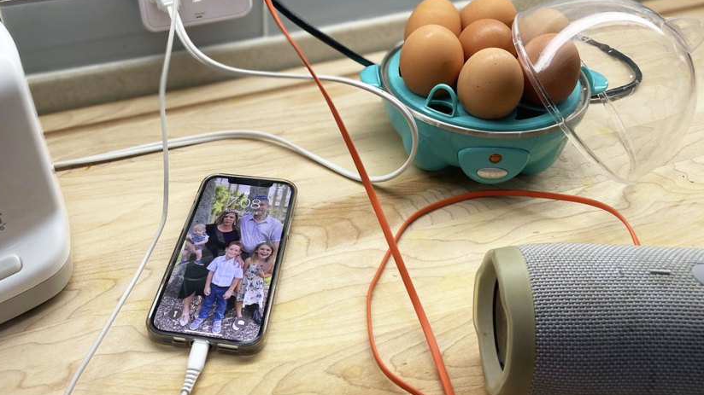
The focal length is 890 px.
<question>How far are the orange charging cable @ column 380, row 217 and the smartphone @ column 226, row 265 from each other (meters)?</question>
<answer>approx. 0.110 meters</answer>
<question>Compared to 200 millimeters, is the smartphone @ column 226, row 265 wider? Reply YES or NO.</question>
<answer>NO</answer>
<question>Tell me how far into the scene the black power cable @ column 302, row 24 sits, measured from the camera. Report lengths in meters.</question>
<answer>approx. 0.718 meters</answer>
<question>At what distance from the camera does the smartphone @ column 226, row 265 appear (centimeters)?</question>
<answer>approx. 60.7 centimeters</answer>
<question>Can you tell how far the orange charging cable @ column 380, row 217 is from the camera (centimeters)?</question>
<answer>approx. 60.9 centimeters</answer>
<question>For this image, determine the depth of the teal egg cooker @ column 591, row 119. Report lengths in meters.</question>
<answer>approx. 0.643 meters</answer>
